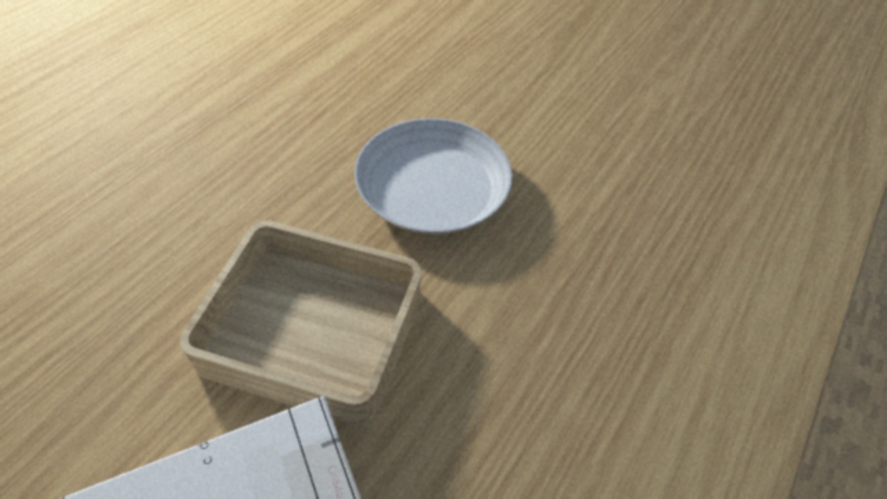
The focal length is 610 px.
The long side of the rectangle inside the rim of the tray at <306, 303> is 0.080m.
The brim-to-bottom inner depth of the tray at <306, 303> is 0.019m.
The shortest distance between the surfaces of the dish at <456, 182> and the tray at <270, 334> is 0.022m.
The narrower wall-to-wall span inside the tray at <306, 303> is 0.069m.
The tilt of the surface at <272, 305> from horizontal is 0 deg.
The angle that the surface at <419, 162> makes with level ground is 0 deg.
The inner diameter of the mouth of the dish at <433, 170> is 0.083m.
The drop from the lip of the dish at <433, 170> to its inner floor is 0.012m.
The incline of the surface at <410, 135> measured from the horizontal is 50 deg.
